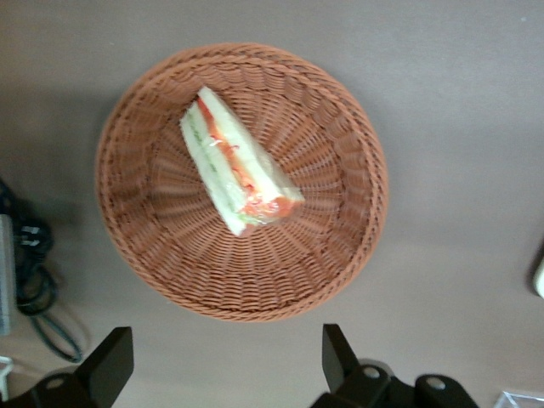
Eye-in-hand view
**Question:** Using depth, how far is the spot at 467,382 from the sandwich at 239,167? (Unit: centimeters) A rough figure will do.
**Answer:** 47 cm

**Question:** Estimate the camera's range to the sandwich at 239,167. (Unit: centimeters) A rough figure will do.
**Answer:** 27 cm

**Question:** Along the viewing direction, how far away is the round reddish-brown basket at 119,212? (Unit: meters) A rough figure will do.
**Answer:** 0.35 m

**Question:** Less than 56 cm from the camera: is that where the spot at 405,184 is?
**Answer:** yes

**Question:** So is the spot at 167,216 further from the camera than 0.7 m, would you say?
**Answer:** no

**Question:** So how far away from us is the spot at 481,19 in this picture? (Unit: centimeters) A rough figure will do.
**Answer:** 31 cm

